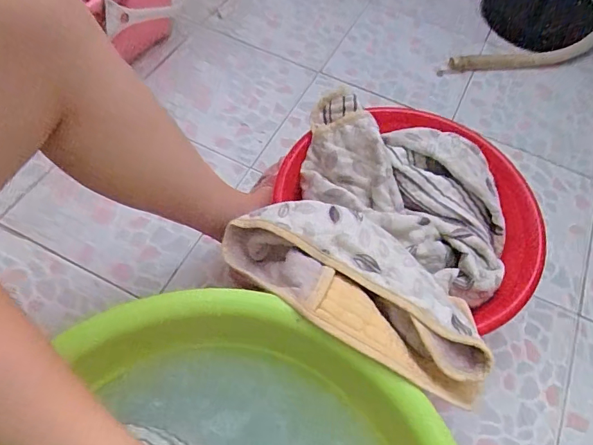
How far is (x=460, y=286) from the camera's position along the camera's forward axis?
1.848ft

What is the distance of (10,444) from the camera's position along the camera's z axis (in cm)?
30.3

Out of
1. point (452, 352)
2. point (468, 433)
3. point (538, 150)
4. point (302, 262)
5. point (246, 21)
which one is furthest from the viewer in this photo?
point (246, 21)

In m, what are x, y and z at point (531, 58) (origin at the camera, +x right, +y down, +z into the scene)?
(0.505, -0.352, 0.956)

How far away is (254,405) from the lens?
481 mm

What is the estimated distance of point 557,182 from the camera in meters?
0.765

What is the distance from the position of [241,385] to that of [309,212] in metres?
0.211

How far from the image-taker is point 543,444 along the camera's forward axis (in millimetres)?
590

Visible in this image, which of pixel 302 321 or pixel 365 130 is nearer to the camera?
pixel 302 321

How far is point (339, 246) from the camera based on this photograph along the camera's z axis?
1.696ft

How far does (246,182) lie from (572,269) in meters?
0.554

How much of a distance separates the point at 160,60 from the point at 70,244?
17.44 inches

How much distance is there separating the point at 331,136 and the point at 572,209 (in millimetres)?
442

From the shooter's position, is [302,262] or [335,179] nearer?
[302,262]

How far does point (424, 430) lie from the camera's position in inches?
16.92

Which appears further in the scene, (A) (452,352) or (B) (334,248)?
(B) (334,248)

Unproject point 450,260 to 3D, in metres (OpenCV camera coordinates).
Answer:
(0.205, 0.050, 0.590)

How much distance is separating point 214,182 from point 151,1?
1.729 ft

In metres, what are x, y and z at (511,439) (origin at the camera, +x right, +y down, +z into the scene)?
(0.286, 0.289, 0.591)

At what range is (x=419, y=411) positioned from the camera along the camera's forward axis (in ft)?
1.417

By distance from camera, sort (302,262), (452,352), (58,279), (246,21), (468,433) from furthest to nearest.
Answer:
(246,21) > (58,279) > (468,433) > (302,262) > (452,352)

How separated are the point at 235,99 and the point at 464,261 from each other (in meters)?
0.523

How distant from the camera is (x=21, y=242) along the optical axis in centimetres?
68.2
